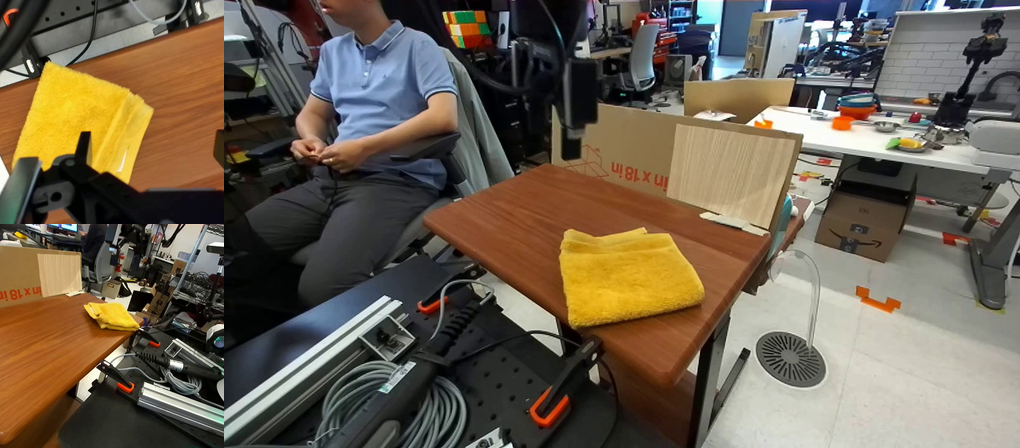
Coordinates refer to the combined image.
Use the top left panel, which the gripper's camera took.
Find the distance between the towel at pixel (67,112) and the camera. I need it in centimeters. about 32.0 cm
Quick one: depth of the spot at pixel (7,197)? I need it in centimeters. about 8.9 cm
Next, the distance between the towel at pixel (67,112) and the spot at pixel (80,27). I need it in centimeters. about 13.9 cm
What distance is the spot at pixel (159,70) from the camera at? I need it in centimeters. about 33.3 cm
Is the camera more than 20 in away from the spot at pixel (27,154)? nope
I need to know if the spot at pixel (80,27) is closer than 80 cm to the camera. yep
